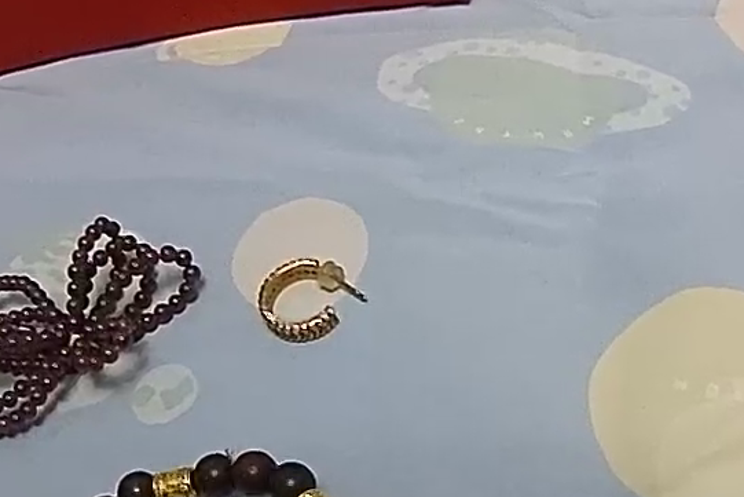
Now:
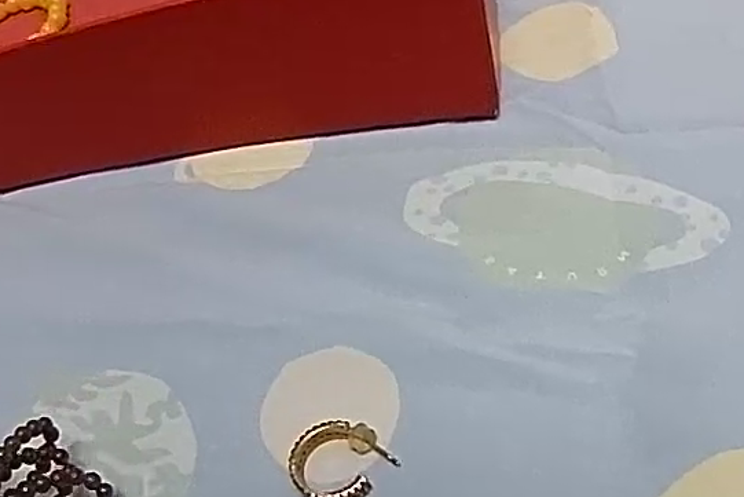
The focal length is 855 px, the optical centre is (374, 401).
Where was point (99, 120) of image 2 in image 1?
[87, 2]
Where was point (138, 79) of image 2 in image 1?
out of view
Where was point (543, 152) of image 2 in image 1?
[514, 31]
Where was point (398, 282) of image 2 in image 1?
[369, 141]
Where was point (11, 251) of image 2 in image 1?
out of view
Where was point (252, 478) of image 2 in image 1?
[222, 315]
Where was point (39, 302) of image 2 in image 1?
[20, 170]
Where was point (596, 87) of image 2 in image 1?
out of view
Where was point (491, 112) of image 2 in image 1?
out of view
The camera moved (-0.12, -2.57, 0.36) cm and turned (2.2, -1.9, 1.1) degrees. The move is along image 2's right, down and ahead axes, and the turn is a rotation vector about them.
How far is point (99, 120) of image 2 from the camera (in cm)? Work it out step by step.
Same point in image 1: (87, 2)
Lens distortion: too large to triangulate
Estimated depth ≈ 21.3 cm
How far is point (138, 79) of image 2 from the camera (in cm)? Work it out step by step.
Same point in image 1: out of view, so can't triangulate
Estimated depth ≈ 20.1 cm
